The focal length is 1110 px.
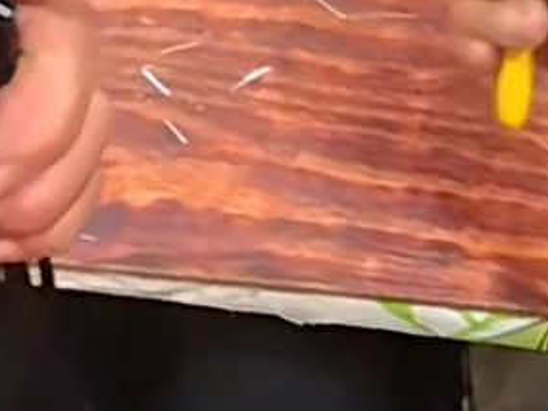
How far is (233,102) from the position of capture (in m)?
0.478

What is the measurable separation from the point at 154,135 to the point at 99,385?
0.429 metres

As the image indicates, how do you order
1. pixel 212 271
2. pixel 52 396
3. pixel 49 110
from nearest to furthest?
pixel 49 110 → pixel 212 271 → pixel 52 396

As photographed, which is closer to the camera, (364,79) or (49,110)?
(49,110)

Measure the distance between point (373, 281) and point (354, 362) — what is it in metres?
0.222

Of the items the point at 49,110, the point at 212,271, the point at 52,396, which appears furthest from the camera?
the point at 52,396

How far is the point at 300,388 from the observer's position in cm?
64.7

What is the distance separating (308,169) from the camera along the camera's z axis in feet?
1.543

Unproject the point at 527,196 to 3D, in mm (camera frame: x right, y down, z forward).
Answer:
(107, -4, 470)

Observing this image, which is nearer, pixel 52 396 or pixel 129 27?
pixel 129 27

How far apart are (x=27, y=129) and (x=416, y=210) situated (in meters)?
0.249

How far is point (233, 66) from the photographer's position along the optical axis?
484mm

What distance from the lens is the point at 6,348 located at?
852 millimetres

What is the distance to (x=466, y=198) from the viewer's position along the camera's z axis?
0.469 metres

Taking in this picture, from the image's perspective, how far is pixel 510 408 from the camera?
1.215 metres

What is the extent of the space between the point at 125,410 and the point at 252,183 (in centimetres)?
43.5

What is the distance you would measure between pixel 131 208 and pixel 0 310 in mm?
419

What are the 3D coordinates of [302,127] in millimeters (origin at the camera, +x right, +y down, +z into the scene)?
(12, -33, 474)

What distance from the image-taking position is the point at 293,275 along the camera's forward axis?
0.457 meters

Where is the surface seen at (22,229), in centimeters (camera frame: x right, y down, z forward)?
(-6.0, 0.6, 26.4)

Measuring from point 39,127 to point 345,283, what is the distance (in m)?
0.230

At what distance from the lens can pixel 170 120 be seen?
0.474 m

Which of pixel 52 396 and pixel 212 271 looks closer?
pixel 212 271
